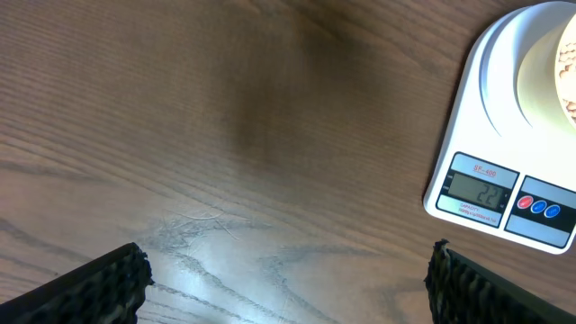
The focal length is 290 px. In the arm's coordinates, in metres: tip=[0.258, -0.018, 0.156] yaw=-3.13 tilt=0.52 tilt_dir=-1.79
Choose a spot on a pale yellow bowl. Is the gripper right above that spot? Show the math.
Pale yellow bowl: pixel (549, 117)
Going straight down, the gripper lands at: (264, 208)
Error right in the picture ≈ 0.221 m
Error up in the picture ≈ 0.078 m
Picture right, in the arm's axes = (cos(yaw), sin(yaw)) = (cos(-3.13), sin(-3.13)) = (-1.000, -0.012)
Picture up, in the arm's axes = (-sin(yaw), cos(yaw)) = (0.012, -1.000)
Move = error right × picture right + error up × picture up = 0.221 × (-1.000, -0.012) + 0.078 × (0.012, -1.000) = (-0.220, -0.081) m
Goal = tip + move = (0.258, -0.018) + (-0.220, -0.081) = (0.038, -0.099) m
Length of the move = √((-0.220)² + (-0.081)²) = 0.234 m
Lined up (within 0.02 m)? 0.234 ≥ 0.02, so no
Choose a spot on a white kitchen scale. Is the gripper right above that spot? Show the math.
White kitchen scale: pixel (502, 187)
Going straight down, the gripper lands at: (264, 208)
Error right in the picture ≈ 0.216 m
Error up in the picture ≈ 0.020 m
Picture right, in the arm's axes = (cos(yaw), sin(yaw)) = (cos(-3.13), sin(-3.13)) = (-1.000, -0.012)
Picture up, in the arm's axes = (-sin(yaw), cos(yaw)) = (0.012, -1.000)
Move = error right × picture right + error up × picture up = 0.216 × (-1.000, -0.012) + 0.020 × (0.012, -1.000) = (-0.216, -0.023) m
Goal = tip + move = (0.258, -0.018) + (-0.216, -0.023) = (0.042, -0.041) m
Length of the move = √((-0.216)² + (-0.023)²) = 0.217 m
Lined up (within 0.02 m)? 0.217 ≥ 0.02, so no
